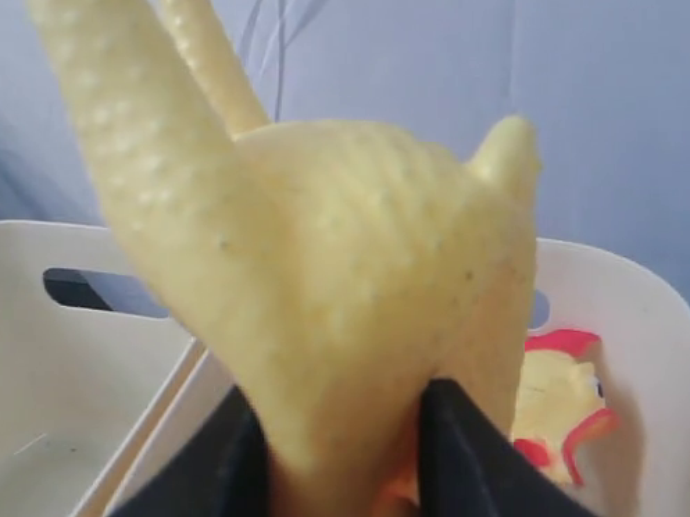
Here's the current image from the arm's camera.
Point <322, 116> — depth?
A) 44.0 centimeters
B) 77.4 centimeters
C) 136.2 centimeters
A
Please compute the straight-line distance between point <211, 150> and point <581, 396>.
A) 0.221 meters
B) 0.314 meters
A
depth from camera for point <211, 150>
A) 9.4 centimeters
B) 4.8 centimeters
A
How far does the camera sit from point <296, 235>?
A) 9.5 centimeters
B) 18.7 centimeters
A
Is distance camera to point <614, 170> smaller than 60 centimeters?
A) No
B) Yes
B
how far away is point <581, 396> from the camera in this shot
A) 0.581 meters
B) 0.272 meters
B
